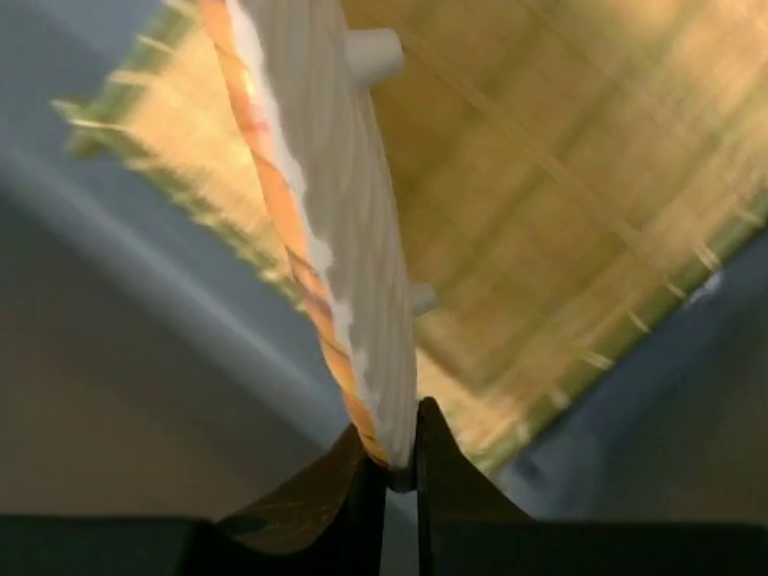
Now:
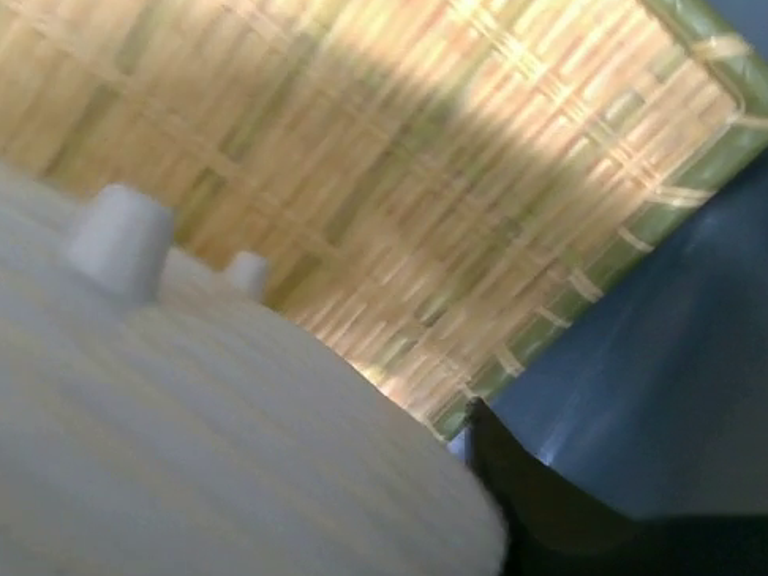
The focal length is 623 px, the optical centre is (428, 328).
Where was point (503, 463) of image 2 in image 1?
on the gripper
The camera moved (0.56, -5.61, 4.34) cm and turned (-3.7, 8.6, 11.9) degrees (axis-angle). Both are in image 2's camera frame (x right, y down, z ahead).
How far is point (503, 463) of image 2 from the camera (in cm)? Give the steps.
In image 1: it moves with the camera, so can't triangulate
Estimated depth ≈ 10.1 cm
